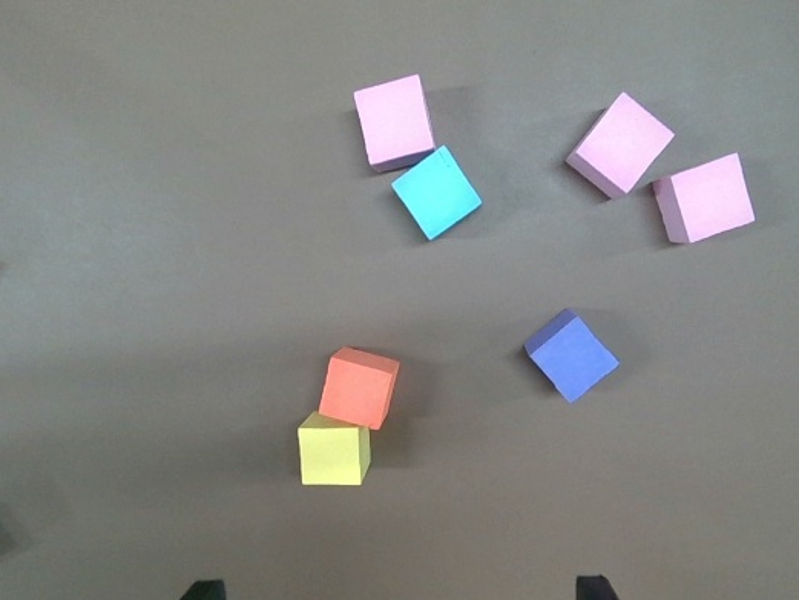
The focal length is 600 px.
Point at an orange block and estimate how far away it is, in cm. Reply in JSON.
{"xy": [358, 387], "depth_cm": 57.4}
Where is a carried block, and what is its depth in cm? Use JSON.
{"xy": [566, 352], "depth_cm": 55.2}
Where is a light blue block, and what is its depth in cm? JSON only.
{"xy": [436, 192], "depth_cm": 52.9}
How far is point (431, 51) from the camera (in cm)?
55.8
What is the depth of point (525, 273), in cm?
59.9
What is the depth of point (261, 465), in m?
0.663
